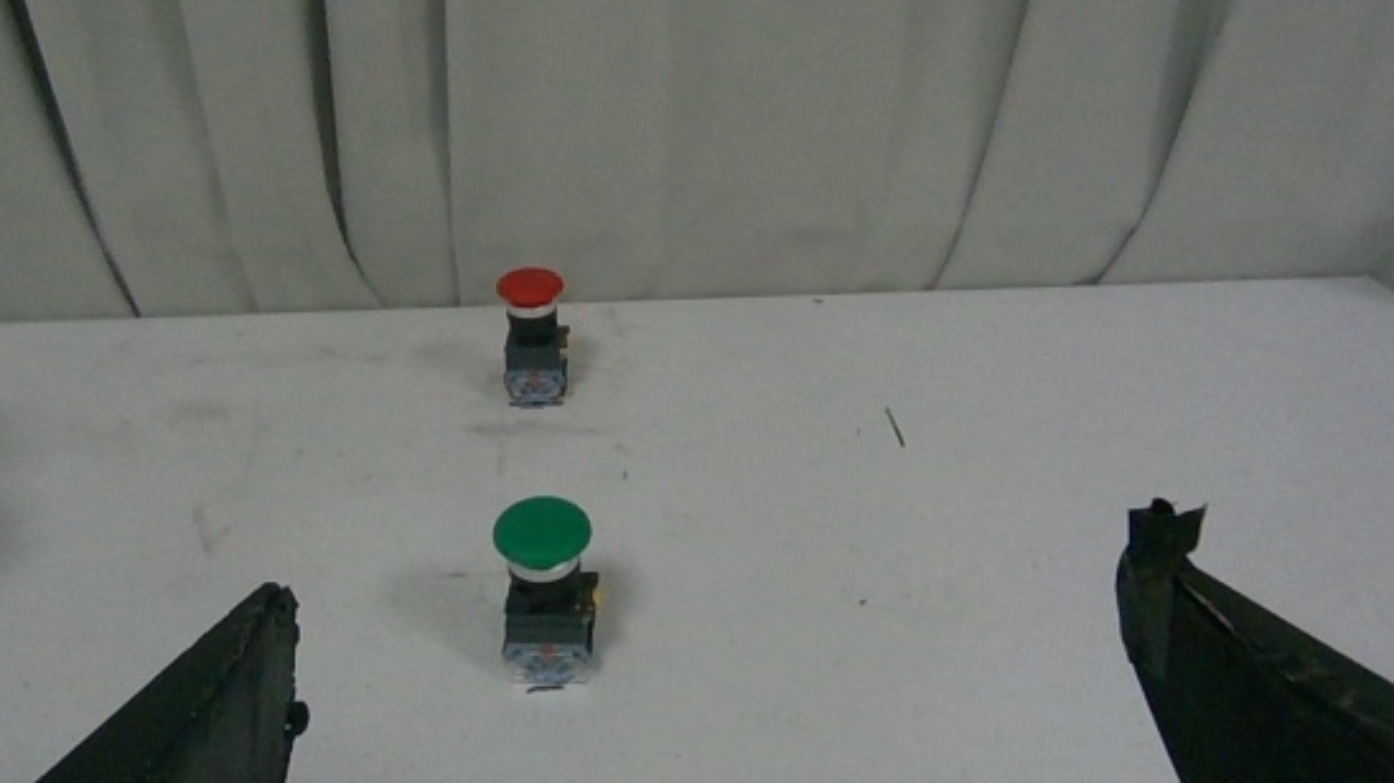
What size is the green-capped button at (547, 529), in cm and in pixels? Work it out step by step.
True span ≈ 3.7 cm
Edges: (502, 552), (584, 511)
Apparent span = √((584 − 502)² + (552 − 511)²) = 92 px
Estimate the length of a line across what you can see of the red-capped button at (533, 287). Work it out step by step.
True span ≈ 3.8 cm
Edges: (497, 287), (563, 287)
Apparent span = 563 − 497 = 66 px
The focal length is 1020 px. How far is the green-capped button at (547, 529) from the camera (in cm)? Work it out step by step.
Distance = focal length × true span ÷ apparent span = 1020 × 3.7 ÷ 92 = 41.0 cm
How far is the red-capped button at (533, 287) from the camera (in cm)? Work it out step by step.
Distance = focal length × true span ÷ apparent span = 1020 × 3.8 ÷ 66 = 58.7 cm
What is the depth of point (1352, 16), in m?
0.583
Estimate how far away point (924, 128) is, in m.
0.630
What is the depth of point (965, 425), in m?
0.575
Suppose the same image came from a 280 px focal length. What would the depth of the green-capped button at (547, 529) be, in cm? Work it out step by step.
Distance = focal length × true span ÷ apparent span = 280 × 3.7 ÷ 92 = 11.3 cm
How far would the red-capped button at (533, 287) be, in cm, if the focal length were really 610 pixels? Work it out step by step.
Distance = focal length × true span ÷ apparent span = 610 × 3.8 ÷ 66 = 35.1 cm
